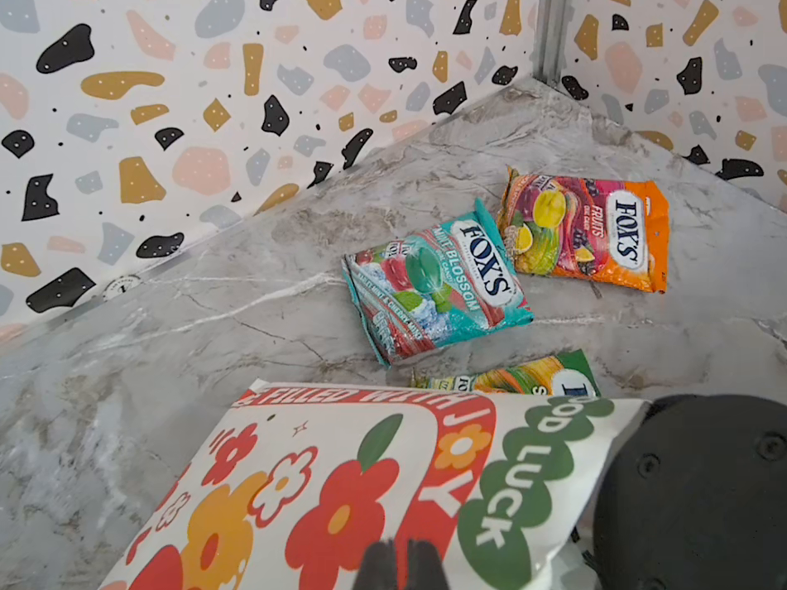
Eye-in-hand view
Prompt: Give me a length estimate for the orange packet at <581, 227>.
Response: 16.1 cm.

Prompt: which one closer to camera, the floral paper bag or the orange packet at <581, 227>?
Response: The floral paper bag.

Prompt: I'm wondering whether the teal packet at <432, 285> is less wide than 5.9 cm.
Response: Nope.

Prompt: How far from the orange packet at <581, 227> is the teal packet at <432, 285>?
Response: 15.7 cm.

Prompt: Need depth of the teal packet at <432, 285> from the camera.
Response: 48.4 cm.

